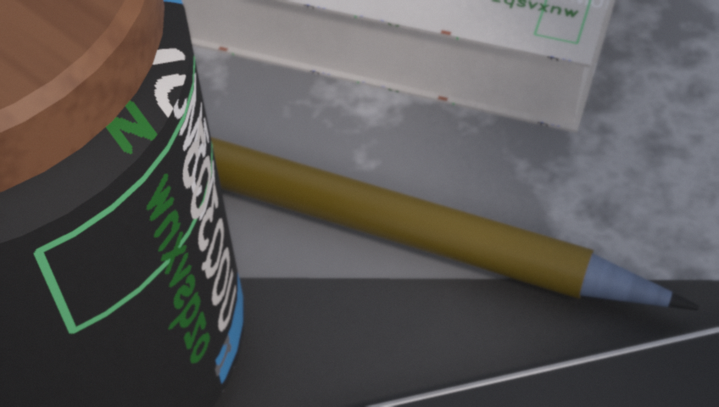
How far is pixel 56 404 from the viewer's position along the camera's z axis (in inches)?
7.96

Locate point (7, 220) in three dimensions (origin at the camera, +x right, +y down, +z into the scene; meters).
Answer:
(-0.052, 0.002, 0.165)

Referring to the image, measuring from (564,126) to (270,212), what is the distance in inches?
3.19

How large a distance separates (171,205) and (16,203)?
0.031m

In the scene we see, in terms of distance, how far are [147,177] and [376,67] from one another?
135 millimetres

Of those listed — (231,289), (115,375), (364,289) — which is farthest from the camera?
(364,289)

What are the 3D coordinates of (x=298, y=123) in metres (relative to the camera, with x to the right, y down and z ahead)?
(-0.016, -0.022, 0.300)

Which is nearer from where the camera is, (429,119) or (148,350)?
(148,350)

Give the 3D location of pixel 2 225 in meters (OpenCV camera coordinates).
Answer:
(-0.052, 0.003, 0.165)

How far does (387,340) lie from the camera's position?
0.846 ft

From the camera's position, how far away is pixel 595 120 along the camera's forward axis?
0.298 metres

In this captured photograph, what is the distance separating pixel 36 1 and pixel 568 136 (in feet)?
0.541

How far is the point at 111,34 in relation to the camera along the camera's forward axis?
0.163m

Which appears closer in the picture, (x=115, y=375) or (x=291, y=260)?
(x=115, y=375)

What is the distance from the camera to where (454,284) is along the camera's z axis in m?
0.267

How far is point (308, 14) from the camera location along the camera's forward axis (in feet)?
0.974

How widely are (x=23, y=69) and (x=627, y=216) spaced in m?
0.167

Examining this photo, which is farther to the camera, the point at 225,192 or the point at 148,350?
the point at 225,192

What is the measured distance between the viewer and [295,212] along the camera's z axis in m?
0.282

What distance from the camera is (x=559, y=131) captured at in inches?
11.65

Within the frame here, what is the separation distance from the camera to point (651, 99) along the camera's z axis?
11.89 inches

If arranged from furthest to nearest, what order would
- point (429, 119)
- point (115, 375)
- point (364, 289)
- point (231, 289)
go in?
point (429, 119), point (364, 289), point (231, 289), point (115, 375)

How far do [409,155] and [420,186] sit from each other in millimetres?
11
